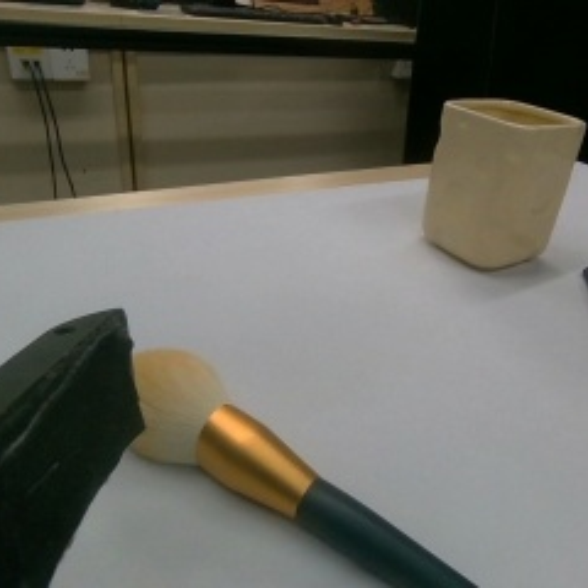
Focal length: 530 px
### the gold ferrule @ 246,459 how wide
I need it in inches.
1 in

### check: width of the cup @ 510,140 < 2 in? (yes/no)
no

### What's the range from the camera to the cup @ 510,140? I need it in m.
I'd say 0.34 m.

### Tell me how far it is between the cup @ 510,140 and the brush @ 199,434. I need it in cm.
About 27 cm, straight-line.

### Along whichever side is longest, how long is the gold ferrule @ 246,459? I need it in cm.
Around 4 cm long.

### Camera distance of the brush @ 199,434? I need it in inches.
Roughly 8 in from the viewpoint.

